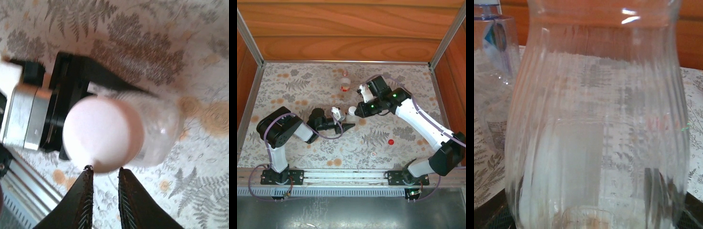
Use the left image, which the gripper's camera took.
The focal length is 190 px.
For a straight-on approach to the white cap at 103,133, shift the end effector zero inches to the left and one inch up.
